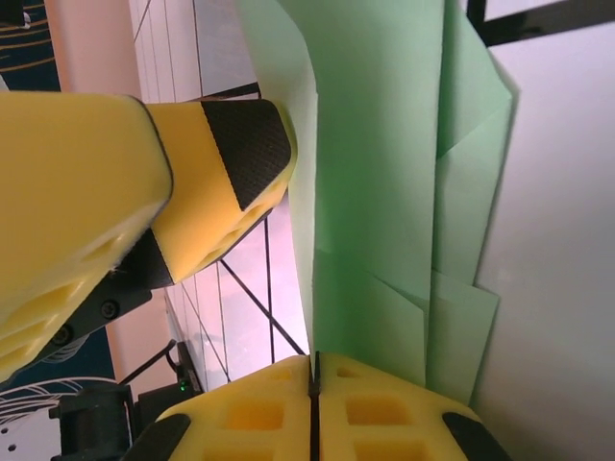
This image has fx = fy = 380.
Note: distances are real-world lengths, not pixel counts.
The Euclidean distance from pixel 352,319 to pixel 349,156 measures 43 millimetres.
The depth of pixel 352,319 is 103 millimetres.
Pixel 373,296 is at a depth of 95 millimetres.
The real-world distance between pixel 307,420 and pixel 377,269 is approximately 41 millimetres.
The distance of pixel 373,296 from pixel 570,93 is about 60 millimetres.
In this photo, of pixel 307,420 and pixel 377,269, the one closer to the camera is pixel 307,420.
